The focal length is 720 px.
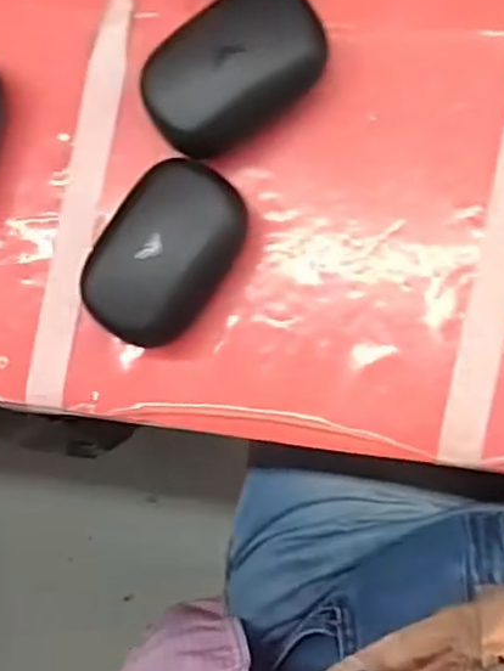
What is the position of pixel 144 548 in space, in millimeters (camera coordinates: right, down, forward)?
(-174, 349, 1166)

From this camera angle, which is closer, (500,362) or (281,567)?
(500,362)

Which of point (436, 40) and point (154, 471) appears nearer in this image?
point (436, 40)

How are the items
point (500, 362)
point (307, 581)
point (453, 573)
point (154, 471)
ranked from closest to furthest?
point (500, 362)
point (453, 573)
point (307, 581)
point (154, 471)

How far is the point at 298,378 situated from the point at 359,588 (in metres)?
0.136

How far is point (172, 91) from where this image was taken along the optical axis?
33.0 centimetres

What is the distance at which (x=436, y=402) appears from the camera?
33.1cm

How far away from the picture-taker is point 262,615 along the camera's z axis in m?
0.449

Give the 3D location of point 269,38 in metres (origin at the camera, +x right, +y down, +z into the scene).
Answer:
(0.008, -0.128, 0.325)

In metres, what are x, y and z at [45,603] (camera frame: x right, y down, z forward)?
(-0.336, 0.440, 1.172)

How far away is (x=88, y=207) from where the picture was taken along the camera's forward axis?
0.370m

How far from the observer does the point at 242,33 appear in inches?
12.88

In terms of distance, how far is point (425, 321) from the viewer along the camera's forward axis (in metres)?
0.334

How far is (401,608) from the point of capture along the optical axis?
37.3 centimetres

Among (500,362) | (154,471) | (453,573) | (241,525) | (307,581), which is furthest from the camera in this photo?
(154,471)

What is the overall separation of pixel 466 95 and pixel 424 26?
3.8 centimetres

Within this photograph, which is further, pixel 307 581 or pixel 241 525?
pixel 241 525

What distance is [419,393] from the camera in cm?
33.3

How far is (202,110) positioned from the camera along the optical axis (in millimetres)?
329

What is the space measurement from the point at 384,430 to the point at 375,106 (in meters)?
0.153

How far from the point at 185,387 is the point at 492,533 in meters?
0.188

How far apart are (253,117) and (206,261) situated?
0.224ft

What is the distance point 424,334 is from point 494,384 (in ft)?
0.130
